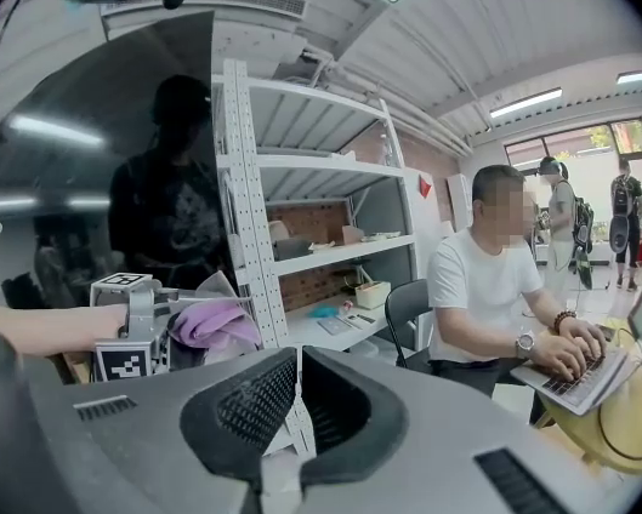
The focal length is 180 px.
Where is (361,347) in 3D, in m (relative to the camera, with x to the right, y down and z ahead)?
(0.228, 0.497, 0.952)

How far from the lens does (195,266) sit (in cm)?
25.0

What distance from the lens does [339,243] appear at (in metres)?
1.150

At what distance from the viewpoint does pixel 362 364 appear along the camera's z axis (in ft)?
0.271

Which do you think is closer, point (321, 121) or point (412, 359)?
point (412, 359)

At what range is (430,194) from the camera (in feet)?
4.476

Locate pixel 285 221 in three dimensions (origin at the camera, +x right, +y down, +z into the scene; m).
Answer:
(-0.270, -0.279, 1.388)

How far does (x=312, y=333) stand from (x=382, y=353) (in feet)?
2.145

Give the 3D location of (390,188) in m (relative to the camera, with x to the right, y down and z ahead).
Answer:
(0.500, -0.487, 1.246)

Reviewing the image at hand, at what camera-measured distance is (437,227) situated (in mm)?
1402

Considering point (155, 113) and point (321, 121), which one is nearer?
point (155, 113)

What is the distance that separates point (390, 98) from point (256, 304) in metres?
2.431

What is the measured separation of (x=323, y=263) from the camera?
75.5 centimetres

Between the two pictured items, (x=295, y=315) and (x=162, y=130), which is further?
(x=295, y=315)

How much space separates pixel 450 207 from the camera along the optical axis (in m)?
3.014

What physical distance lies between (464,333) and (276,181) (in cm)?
105.2

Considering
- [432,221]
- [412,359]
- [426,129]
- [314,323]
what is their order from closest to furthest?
1. [412,359]
2. [314,323]
3. [432,221]
4. [426,129]

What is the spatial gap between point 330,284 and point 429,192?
3.653 ft

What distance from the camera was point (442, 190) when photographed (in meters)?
2.856

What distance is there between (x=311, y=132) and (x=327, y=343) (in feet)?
4.407

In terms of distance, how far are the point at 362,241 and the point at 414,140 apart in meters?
2.537

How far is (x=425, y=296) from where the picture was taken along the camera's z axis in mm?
932

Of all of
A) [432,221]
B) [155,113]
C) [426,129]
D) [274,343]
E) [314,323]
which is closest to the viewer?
[155,113]
